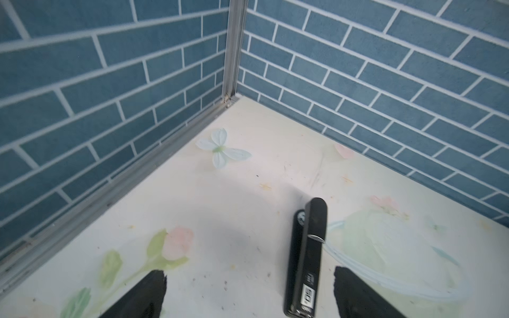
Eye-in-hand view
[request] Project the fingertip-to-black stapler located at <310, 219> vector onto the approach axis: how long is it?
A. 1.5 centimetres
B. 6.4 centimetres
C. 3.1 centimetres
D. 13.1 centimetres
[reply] D
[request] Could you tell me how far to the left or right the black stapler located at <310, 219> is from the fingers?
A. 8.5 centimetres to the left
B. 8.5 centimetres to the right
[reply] B
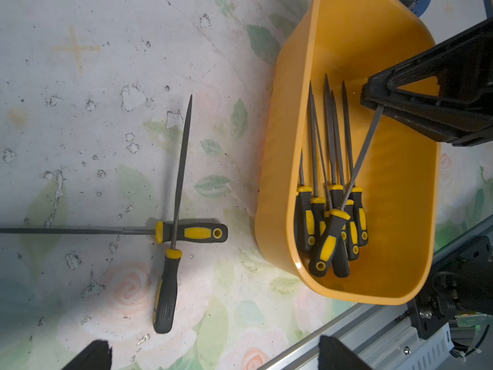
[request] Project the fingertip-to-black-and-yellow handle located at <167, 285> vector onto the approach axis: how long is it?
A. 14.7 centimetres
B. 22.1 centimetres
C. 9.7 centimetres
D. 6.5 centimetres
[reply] D
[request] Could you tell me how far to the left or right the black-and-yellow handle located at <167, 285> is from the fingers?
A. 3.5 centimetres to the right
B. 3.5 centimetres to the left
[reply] B
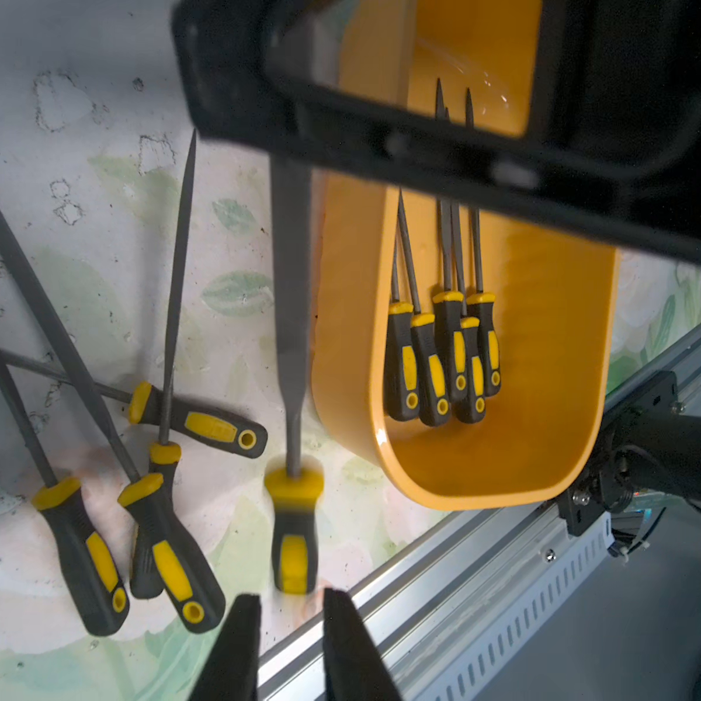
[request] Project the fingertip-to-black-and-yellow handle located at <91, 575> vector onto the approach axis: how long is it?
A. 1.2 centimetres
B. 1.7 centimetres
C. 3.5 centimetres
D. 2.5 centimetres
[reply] C
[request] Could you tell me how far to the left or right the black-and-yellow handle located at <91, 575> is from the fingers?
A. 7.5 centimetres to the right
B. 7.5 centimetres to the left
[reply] B
